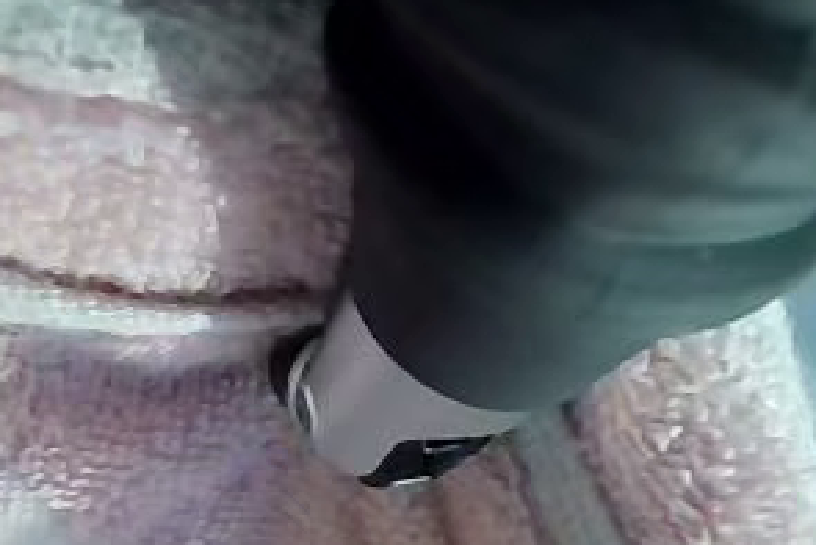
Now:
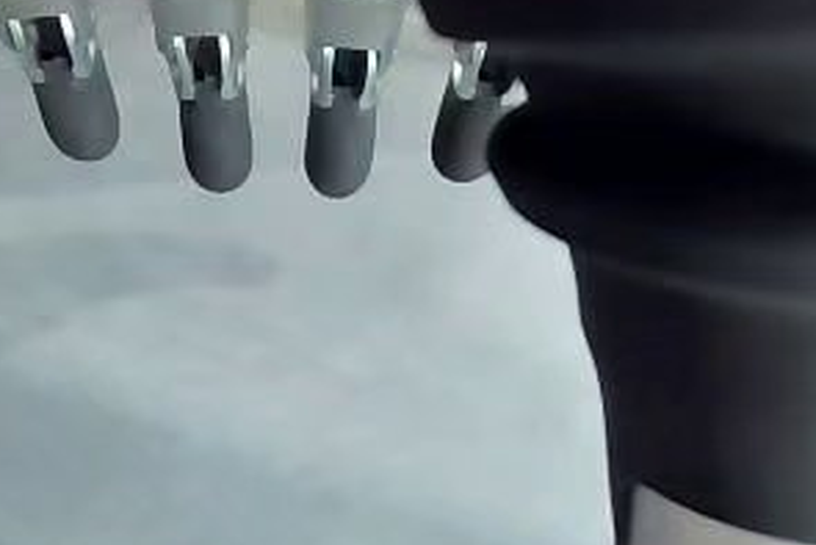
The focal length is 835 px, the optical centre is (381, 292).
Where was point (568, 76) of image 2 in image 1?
on the gripper
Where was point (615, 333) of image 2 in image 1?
on the gripper
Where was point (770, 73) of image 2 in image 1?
on the gripper
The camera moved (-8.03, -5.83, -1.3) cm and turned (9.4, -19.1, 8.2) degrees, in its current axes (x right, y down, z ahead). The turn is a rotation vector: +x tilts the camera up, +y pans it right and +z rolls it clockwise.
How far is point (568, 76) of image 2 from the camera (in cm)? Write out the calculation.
Match in image 1: it moves with the camera, so can't triangulate
Depth by eye ~ 5.8 cm
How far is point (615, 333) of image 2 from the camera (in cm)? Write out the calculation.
Match in image 1: it moves with the camera, so can't triangulate
Depth by eye ~ 6.7 cm
